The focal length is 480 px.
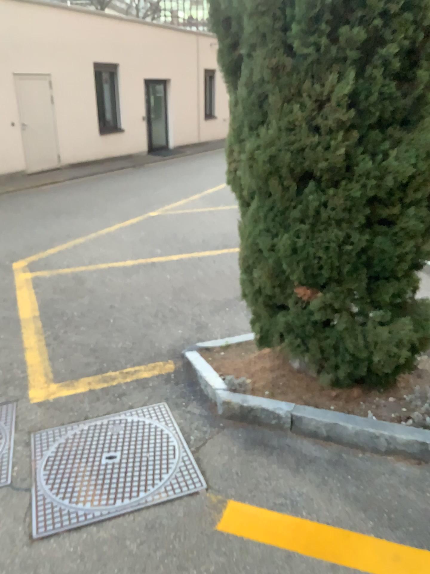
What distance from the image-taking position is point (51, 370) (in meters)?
2.90

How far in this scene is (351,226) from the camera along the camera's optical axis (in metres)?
1.94

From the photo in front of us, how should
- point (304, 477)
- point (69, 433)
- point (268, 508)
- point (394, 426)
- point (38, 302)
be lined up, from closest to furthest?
point (268, 508) → point (304, 477) → point (394, 426) → point (69, 433) → point (38, 302)

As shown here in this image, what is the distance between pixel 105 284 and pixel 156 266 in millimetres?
638

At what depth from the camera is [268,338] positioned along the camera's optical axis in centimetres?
239

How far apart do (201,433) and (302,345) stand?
0.64 metres

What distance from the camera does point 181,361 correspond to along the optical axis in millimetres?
2961

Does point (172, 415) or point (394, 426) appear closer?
point (394, 426)

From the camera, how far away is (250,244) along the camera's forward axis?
88.0 inches

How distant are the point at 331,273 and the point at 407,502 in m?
0.94

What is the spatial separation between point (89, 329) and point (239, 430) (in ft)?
5.17

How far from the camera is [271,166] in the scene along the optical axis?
195 cm

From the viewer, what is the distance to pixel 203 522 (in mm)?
1797

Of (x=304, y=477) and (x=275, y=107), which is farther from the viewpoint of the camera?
(x=304, y=477)

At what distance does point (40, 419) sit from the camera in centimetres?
244

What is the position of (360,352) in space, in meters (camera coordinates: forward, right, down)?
(2.25, 0.68, 0.33)

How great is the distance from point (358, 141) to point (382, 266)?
548 mm

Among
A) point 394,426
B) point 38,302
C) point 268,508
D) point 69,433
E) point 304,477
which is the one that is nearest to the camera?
point 268,508

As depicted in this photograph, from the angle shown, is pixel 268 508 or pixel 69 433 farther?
pixel 69 433

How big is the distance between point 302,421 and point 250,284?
684 millimetres

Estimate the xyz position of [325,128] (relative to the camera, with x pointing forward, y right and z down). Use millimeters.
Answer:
(1834, 421, -580)

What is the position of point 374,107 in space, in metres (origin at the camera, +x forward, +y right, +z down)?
(1.86, 0.61, -0.66)

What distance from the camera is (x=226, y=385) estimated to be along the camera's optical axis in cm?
249
